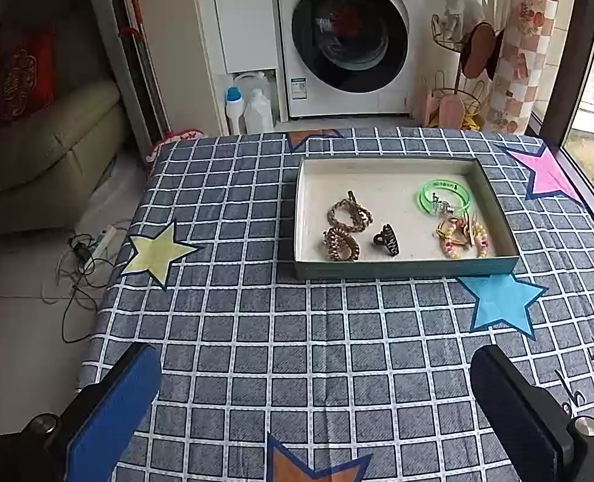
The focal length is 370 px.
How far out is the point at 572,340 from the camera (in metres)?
0.353

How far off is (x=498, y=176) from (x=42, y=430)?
2.144 ft

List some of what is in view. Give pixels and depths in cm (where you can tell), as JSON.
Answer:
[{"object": "shallow rectangular tray", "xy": [407, 268], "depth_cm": 42.9}, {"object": "pink-and-yellow beaded bracelet", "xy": [464, 235]}, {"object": "green bangle", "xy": [447, 195]}, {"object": "bench", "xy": [346, 369], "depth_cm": 37.3}]

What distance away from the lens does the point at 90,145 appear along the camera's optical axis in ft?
3.723

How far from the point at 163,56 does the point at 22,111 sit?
74.4cm

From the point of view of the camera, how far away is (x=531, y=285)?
415 millimetres

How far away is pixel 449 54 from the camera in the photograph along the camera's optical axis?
1.368 m

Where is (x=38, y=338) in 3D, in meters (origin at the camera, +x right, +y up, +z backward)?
(-0.897, -0.337, -1.029)

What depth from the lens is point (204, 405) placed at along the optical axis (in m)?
0.355

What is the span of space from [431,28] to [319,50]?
1.602 ft

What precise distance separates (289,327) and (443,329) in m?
0.176

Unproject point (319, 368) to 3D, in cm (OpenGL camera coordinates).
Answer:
(2.3, -13.5, -37.6)

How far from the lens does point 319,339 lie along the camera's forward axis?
1.311 feet

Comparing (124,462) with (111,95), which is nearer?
(124,462)

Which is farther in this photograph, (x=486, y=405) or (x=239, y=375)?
(x=239, y=375)

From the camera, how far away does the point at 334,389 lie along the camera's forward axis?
1.177 feet

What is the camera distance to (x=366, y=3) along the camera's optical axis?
3.841 feet
